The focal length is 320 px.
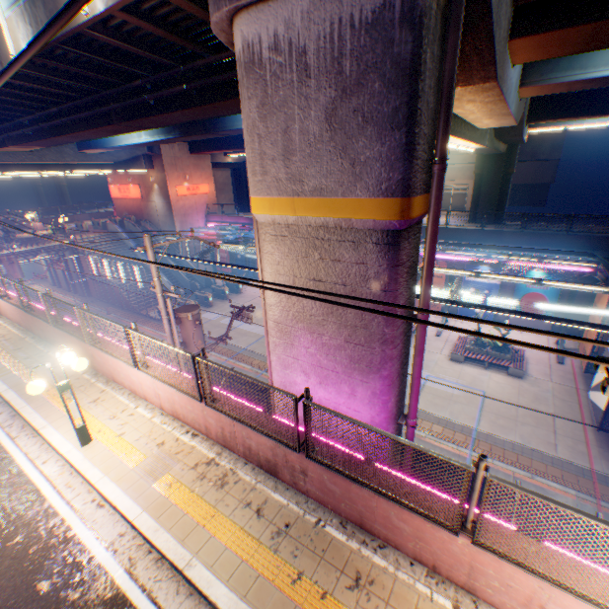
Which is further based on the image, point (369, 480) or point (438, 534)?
point (369, 480)

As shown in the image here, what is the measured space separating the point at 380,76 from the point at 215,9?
125 inches

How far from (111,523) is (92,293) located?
34807 mm

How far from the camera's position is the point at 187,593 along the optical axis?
15.5 feet

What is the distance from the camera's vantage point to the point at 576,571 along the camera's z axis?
146 inches

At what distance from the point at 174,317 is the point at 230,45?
7807 millimetres

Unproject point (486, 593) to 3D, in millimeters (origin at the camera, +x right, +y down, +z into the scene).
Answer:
(2433, 3864, 4219)

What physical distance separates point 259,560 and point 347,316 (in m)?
4.14

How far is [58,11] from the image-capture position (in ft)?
28.5

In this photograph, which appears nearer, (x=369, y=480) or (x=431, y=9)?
(x=431, y=9)

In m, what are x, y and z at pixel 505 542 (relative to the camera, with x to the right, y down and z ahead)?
(2.59, 3.06, 4.05)

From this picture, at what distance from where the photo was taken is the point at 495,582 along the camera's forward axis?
4063 millimetres

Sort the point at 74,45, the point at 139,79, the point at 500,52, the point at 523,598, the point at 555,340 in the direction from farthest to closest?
the point at 555,340 → the point at 139,79 → the point at 74,45 → the point at 500,52 → the point at 523,598

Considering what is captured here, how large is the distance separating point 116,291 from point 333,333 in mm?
31018

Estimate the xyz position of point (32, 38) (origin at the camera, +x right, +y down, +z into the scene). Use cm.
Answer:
(-842, -823, 984)

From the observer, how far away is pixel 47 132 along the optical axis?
18.3 metres

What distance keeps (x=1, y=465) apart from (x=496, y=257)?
2057cm

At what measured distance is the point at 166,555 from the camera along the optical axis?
507 centimetres

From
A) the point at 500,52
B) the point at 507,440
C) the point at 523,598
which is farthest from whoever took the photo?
the point at 507,440

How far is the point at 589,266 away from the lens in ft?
48.6

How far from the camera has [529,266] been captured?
863 inches

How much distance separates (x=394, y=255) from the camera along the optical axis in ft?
16.8

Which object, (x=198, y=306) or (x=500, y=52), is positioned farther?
(x=198, y=306)
